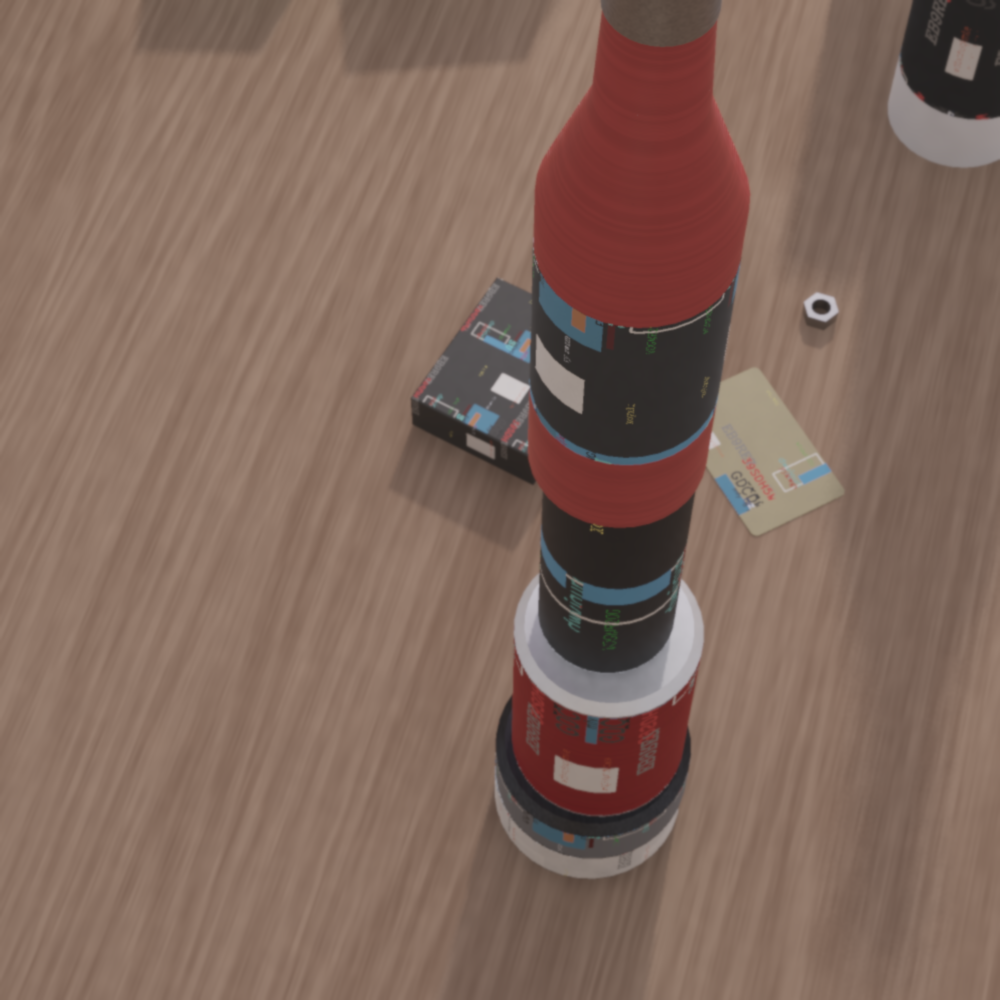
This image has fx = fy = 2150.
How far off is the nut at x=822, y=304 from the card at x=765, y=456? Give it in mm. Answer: 98 mm
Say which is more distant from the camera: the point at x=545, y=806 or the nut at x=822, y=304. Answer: the nut at x=822, y=304
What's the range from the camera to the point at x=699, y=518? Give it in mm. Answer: 1066 mm
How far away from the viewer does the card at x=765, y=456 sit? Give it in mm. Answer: 1083 mm
